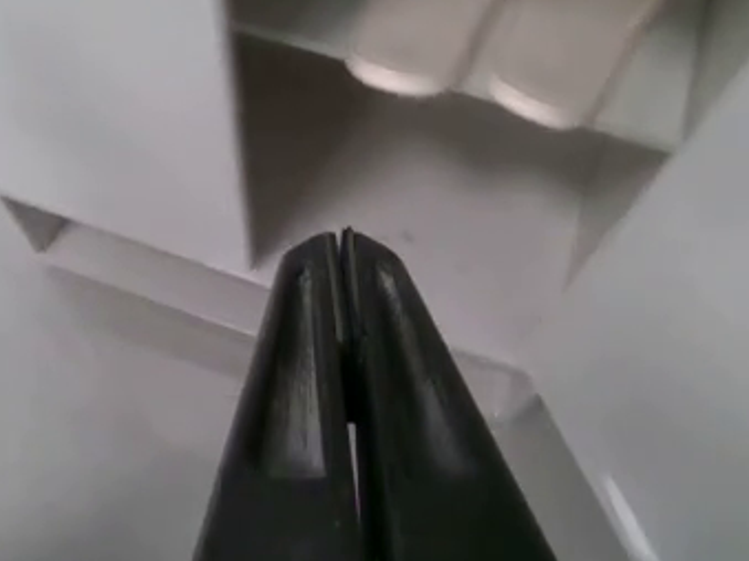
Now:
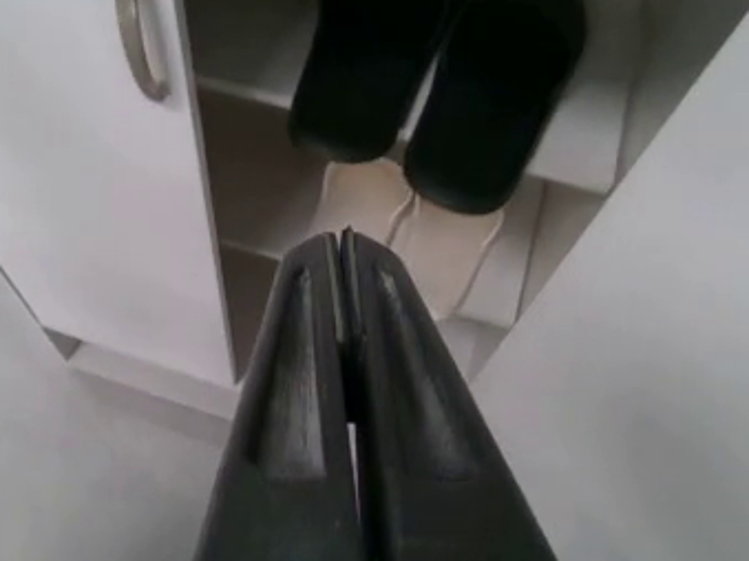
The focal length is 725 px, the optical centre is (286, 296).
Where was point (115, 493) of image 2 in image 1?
[82, 420]
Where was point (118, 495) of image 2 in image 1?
[85, 422]
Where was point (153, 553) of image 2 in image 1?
[126, 495]
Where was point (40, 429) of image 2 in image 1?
out of view
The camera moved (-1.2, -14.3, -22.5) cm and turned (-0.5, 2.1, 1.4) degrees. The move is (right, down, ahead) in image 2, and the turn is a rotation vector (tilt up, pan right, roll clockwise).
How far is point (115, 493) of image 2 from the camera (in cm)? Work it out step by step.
Match in image 1: (82, 420)
Lens distortion: small
Corrected for the turn = (82, 420) rotated by (0.5, -2.1, -1.4) degrees = (56, 420)
Disparity in y = 420 - 493 = -73 px
Pixels from centre = 420 - 296 = 124 px
Depth = (focal length · move down - pixels from centre · move ahead) / disparity = (725 · (-14.3) - 124 · (-22.5)) / (-73) = (-10367.5 - (-2790)) / (-73) = -7577.5 / (-73) = 103.8 cm
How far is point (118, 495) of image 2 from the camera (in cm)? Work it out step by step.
Match in image 1: (85, 422)
Lens distortion: small
Corrected for the turn = (85, 422) rotated by (0.5, -2.1, -1.4) degrees = (60, 422)
Disparity in y = 422 - 495 = -73 px
Pixels from centre = 422 - 296 = 126 px
Depth = (focal length · move down - pixels from centre · move ahead) / disparity = (725 · (-14.3) - 126 · (-22.5)) / (-73) = (-10367.5 - (-2835)) / (-73) = -7532.5 / (-73) = 103.2 cm
